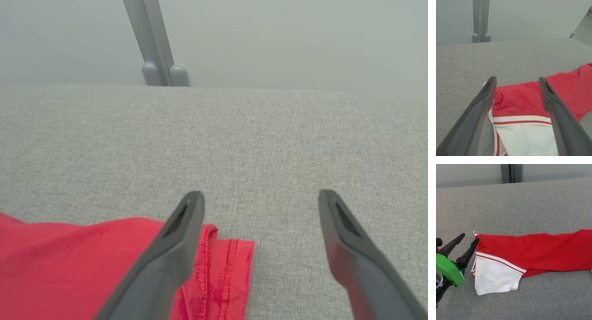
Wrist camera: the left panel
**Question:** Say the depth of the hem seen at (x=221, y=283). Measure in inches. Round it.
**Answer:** 7 inches

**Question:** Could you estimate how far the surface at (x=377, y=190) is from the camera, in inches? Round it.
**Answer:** 10 inches

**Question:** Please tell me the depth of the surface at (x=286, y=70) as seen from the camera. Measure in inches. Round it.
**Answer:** 26 inches

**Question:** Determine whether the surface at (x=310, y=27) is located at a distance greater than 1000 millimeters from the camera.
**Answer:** no

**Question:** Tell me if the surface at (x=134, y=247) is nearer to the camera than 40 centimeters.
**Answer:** yes

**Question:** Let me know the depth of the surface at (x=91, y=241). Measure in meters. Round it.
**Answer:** 0.21 meters

